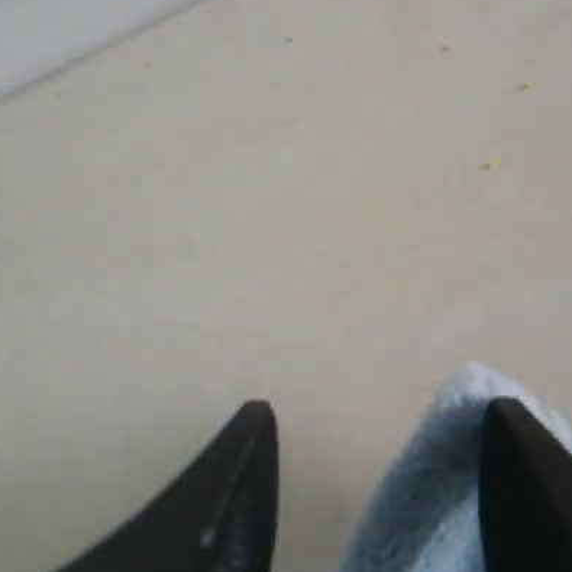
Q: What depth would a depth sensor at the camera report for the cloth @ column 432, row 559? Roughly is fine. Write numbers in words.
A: one hundred twenty-five millimetres
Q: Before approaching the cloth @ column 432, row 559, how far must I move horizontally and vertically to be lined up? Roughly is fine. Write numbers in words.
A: right by nine millimetres, down by twenty-one millimetres
